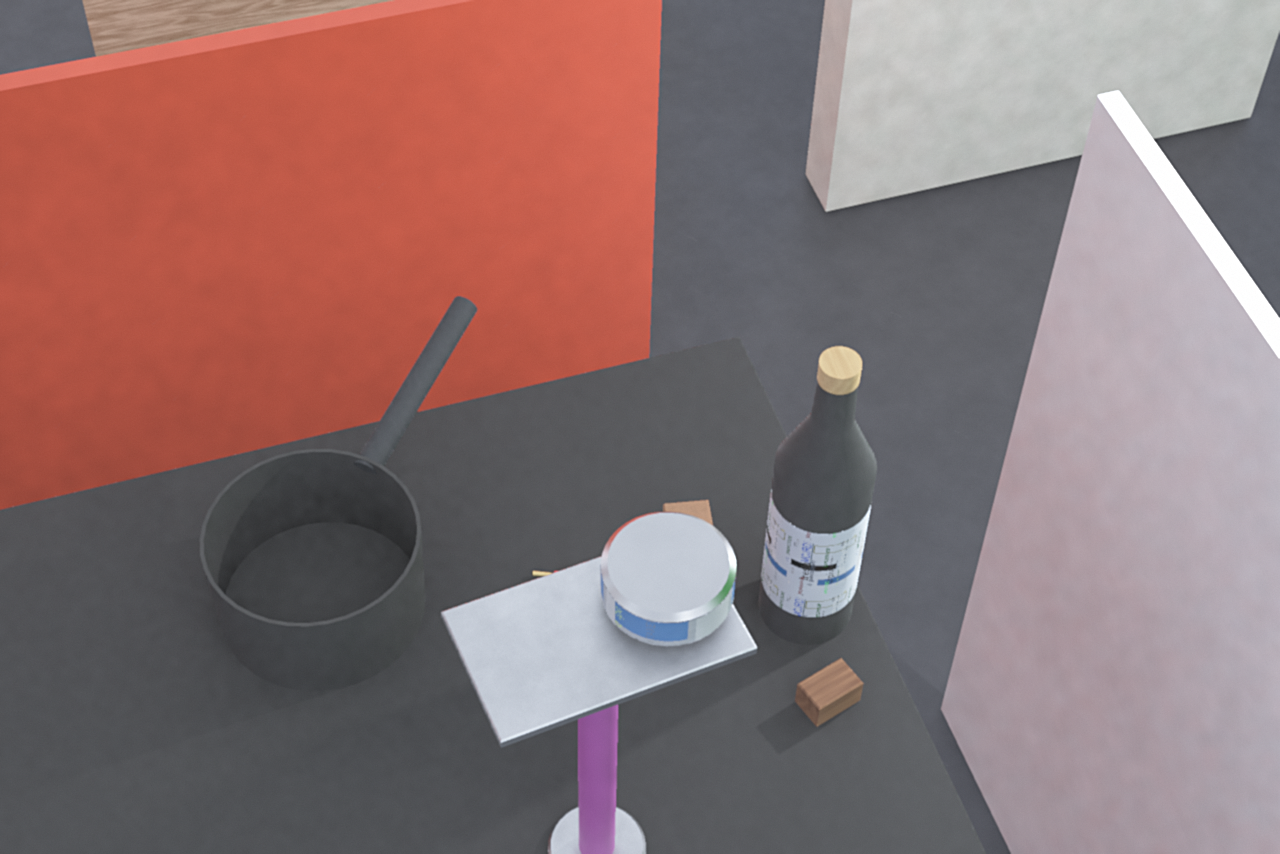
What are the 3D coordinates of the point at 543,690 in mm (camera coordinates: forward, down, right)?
(1255, 162, -59)

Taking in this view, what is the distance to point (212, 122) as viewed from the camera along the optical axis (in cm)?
181.1

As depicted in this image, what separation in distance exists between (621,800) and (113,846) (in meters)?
0.378

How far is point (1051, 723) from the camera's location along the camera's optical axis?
220.5 cm

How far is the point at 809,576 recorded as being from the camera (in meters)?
1.559

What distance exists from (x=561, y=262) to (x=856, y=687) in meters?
0.682

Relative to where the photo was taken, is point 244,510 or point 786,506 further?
point 244,510

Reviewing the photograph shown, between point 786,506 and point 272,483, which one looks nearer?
point 786,506

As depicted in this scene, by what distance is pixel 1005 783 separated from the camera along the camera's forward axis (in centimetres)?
238.7

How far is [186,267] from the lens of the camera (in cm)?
193.3

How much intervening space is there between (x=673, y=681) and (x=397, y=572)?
0.456m

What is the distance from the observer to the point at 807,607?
5.220ft

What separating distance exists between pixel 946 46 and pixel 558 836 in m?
1.710

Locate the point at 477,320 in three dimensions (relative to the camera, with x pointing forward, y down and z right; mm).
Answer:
(2119, -111, -169)

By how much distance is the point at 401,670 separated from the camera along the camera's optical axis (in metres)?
1.609

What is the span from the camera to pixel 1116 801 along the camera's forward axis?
2.084 metres

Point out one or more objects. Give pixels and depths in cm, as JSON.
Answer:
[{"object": "bottle", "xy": [818, 511], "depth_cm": 149.5}, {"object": "pot", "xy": [326, 549], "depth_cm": 167.7}]
